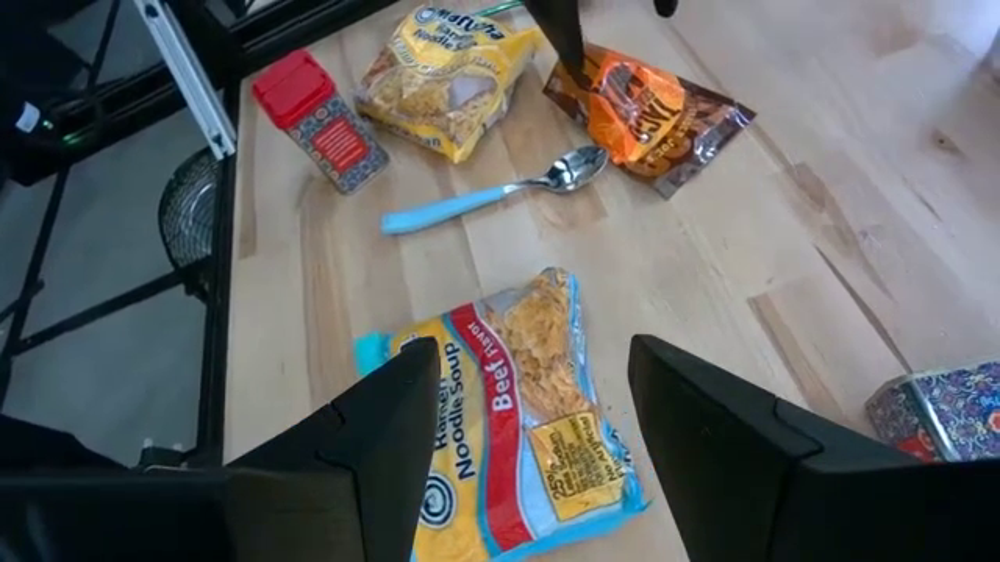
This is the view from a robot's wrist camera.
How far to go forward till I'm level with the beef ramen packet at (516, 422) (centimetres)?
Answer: 9.0 centimetres
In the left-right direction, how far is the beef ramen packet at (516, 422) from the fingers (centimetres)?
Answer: left by 0.2 centimetres
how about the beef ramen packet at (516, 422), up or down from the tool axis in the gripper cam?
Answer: down
